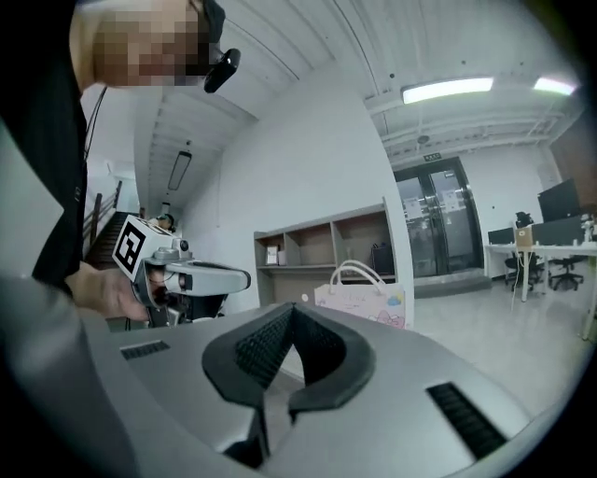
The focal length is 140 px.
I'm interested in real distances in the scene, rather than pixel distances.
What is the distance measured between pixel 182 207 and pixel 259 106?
4.144 m

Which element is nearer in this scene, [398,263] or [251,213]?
[398,263]

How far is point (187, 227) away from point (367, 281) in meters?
4.046

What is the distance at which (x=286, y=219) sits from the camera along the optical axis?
1014 millimetres

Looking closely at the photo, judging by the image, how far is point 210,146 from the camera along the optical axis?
1.801 m

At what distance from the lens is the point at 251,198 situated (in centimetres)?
130.3

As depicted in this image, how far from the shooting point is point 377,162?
0.656m

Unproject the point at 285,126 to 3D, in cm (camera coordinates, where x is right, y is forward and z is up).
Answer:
(-11.4, 108.1, 98.0)

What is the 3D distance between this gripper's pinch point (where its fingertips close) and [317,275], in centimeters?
78.2

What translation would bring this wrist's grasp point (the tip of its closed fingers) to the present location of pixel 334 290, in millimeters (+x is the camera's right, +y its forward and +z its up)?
(149, 420, -166)

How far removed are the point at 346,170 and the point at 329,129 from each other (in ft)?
1.188

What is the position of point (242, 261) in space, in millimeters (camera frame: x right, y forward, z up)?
(-566, 1343, -266)

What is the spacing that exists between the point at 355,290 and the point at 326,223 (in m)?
0.353

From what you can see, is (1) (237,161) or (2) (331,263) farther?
(1) (237,161)

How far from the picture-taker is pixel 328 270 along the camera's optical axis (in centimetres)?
80.3

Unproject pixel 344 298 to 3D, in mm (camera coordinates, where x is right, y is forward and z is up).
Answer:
(178, 502, -242)

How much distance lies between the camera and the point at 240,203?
4.671 feet

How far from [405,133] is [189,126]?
125.27 inches

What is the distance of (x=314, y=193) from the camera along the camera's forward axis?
88.4cm

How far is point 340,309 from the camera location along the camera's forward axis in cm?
50.4

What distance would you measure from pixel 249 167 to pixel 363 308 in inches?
60.89

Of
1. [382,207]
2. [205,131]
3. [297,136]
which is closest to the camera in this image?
[382,207]

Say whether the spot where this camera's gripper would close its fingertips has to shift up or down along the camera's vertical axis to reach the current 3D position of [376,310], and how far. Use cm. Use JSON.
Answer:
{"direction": "down", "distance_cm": 21.6}

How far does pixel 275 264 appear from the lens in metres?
1.001

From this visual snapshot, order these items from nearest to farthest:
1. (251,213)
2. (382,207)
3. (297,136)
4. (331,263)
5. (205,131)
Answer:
(382,207) → (331,263) → (297,136) → (251,213) → (205,131)

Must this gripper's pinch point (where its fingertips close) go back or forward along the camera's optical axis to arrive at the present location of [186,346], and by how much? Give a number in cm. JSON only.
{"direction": "back", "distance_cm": 6.4}

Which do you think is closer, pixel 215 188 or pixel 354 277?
pixel 354 277
